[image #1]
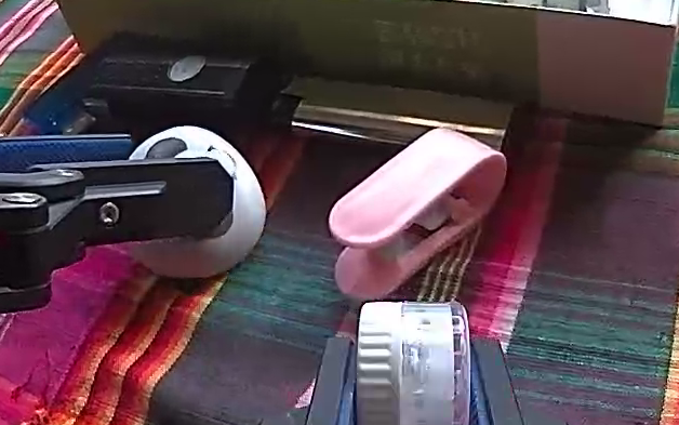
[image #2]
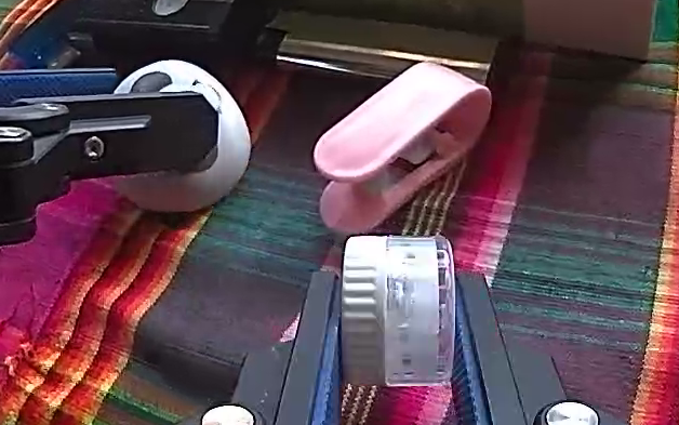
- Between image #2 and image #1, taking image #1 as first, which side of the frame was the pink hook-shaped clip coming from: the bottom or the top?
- The bottom
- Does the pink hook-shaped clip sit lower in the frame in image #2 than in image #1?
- No
